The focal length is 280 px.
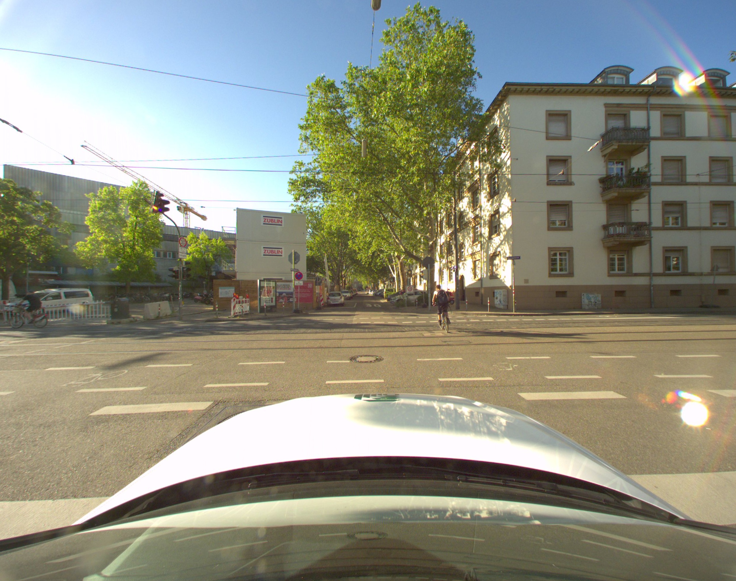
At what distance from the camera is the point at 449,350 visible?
272 inches

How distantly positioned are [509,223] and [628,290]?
946 centimetres

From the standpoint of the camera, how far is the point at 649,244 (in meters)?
19.2

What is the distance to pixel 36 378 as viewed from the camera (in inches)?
205

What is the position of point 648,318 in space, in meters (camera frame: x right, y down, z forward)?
(14.03, 1.47, 14.04)

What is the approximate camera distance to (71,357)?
6883mm

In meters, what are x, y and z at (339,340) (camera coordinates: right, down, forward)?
(-1.09, 1.63, 8.80)

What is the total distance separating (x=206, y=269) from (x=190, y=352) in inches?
1787

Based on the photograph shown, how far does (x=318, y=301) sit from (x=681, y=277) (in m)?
27.0

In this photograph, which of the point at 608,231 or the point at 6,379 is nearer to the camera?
the point at 6,379

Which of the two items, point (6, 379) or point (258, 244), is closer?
point (6, 379)

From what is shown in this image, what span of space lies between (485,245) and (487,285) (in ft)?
10.9

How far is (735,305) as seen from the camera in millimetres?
19403

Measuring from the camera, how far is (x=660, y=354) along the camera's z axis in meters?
6.46

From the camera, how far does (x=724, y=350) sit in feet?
22.3

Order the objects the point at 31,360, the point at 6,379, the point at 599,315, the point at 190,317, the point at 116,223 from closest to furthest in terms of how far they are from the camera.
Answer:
the point at 6,379, the point at 31,360, the point at 599,315, the point at 190,317, the point at 116,223

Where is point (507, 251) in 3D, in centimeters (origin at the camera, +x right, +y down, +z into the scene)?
(954, -260, 1948)

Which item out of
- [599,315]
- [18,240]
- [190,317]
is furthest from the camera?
[18,240]

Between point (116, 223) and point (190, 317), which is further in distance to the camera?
point (116, 223)

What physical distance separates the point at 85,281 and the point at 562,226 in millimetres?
60571

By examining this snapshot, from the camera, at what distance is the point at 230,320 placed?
52.5ft

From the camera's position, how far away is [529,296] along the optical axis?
18857 millimetres

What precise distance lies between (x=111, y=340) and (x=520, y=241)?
71.6ft
